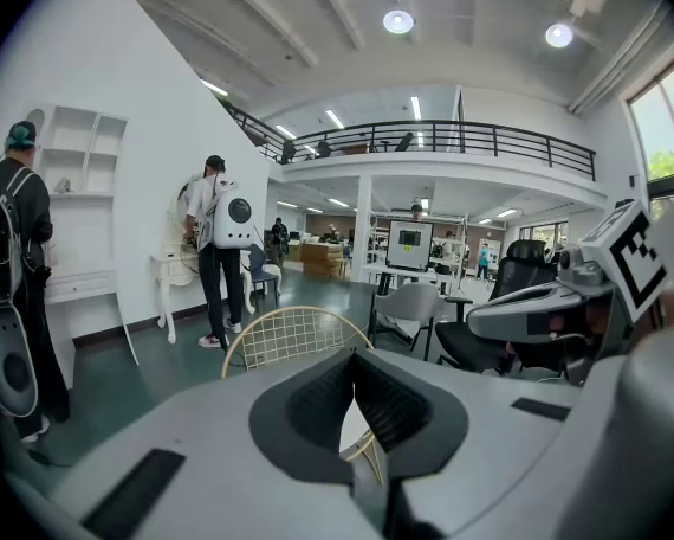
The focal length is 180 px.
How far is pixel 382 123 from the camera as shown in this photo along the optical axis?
9.868ft

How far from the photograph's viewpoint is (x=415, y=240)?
5.099 feet

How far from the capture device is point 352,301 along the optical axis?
2.740 metres

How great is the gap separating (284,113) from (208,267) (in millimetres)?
5623

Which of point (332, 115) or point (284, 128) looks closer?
point (332, 115)

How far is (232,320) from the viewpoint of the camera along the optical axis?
1.604 metres

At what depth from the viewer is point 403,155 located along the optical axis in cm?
279.0

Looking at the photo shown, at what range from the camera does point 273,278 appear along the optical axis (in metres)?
2.237

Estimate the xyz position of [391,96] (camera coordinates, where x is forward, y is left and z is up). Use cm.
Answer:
(357.8, -145.8, 478.8)

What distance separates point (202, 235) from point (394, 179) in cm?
359.6

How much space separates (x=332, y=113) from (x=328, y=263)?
4.962 meters

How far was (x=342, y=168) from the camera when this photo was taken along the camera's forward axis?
11.240ft

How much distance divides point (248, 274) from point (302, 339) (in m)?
0.955

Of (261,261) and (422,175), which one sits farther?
(422,175)

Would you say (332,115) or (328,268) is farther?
(332,115)

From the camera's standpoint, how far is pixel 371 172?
3190mm

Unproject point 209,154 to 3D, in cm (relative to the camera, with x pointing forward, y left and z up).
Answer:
(155.7, 144.1, 126.5)
